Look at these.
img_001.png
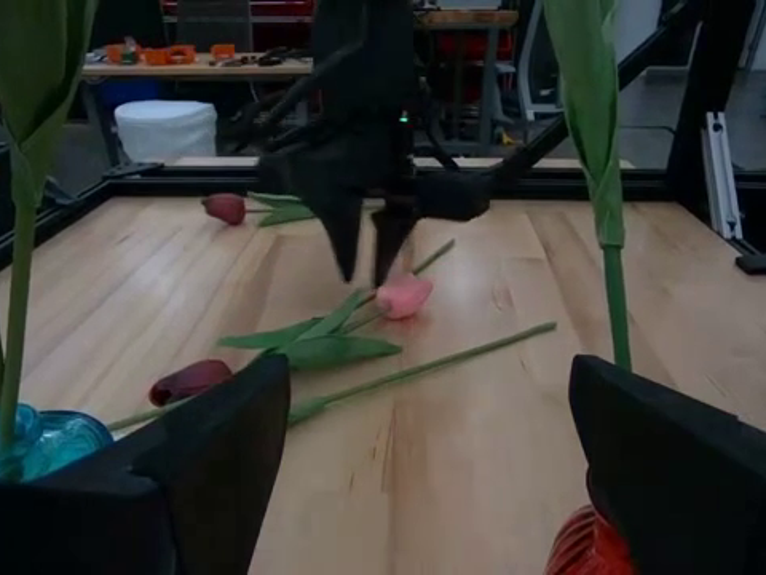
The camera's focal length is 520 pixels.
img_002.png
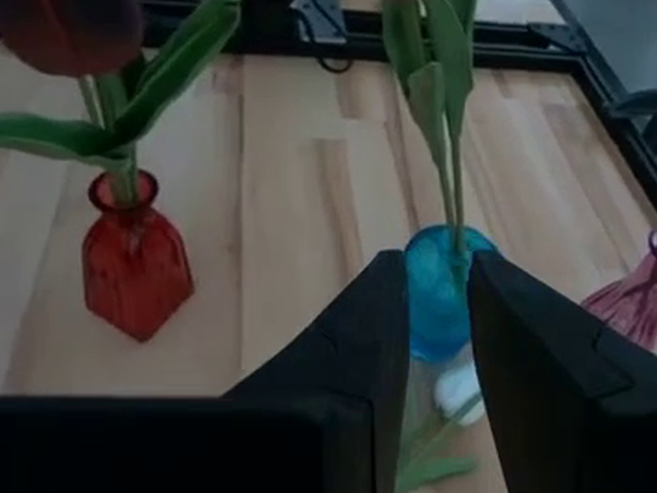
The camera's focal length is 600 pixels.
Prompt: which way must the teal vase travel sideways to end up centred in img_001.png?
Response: right

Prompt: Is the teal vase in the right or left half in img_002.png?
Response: right

